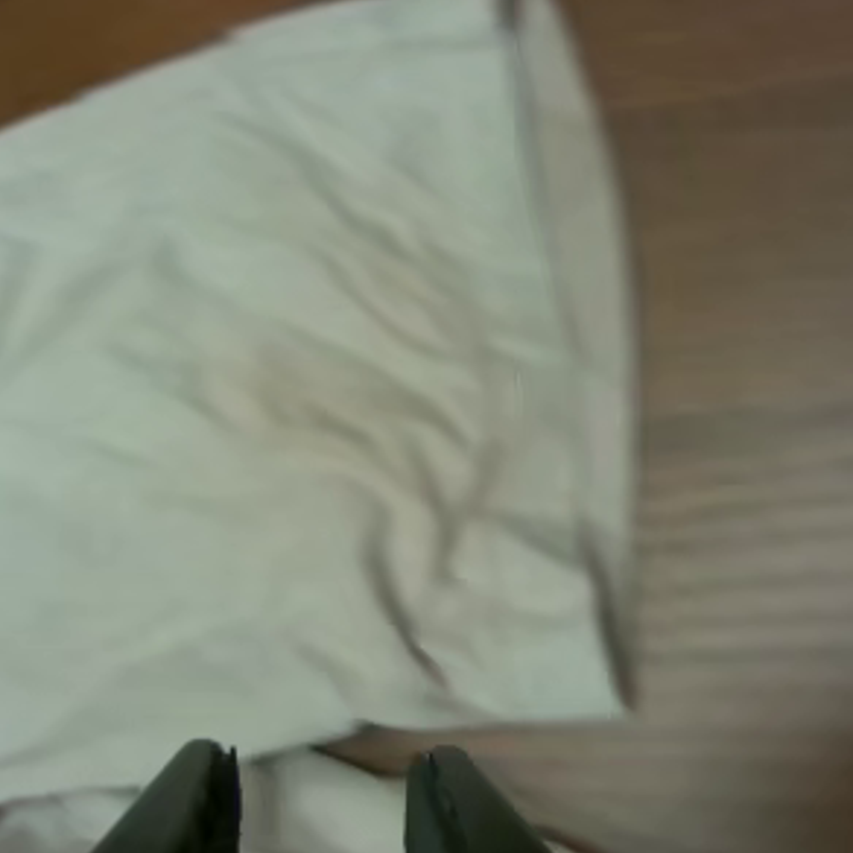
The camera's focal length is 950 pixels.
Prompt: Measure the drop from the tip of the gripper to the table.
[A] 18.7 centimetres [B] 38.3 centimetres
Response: A

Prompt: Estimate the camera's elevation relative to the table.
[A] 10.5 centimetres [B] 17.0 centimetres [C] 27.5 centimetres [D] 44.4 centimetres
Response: C

